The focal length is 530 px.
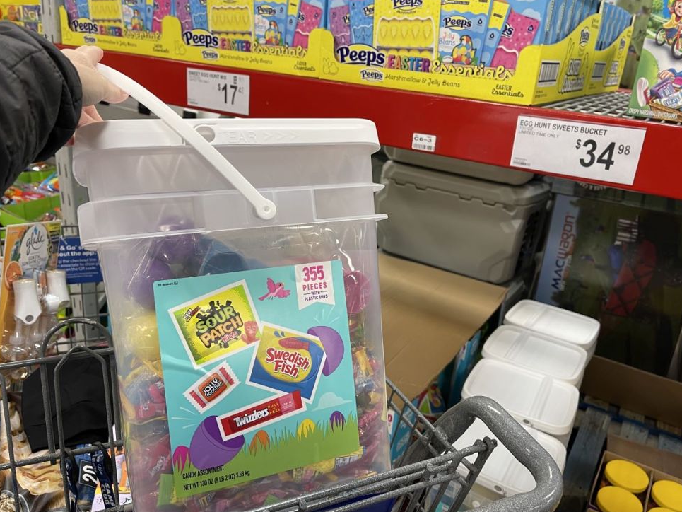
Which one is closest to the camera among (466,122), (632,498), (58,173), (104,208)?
(104,208)

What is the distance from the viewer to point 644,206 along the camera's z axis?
1355 millimetres

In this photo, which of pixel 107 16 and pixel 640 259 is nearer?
pixel 107 16

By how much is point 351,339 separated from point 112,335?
0.22 metres

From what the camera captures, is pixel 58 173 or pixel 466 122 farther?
pixel 58 173

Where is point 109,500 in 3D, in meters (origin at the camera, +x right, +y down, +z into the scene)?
(-0.23, 0.25, 0.53)

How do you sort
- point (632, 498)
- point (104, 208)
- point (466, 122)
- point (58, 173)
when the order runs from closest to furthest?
1. point (104, 208)
2. point (466, 122)
3. point (632, 498)
4. point (58, 173)

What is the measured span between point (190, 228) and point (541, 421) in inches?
30.7

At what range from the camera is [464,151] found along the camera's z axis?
29.7 inches

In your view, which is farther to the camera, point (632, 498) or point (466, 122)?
point (632, 498)

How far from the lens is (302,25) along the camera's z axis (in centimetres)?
88

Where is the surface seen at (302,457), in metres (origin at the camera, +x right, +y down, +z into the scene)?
(-0.04, 0.19, 0.49)

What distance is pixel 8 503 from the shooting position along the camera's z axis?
624mm

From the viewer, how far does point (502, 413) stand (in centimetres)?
48

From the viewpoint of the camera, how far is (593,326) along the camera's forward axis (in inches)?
50.3

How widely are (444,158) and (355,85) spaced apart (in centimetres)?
58

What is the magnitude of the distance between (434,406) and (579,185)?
736 mm

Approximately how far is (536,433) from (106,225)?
0.84 m

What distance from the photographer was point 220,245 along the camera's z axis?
1.60 feet

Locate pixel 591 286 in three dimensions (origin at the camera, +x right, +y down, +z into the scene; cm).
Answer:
(70, 8, 146)

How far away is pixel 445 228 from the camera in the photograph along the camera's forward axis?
139cm

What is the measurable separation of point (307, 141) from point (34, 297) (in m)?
0.53

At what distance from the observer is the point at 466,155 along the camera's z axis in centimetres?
75
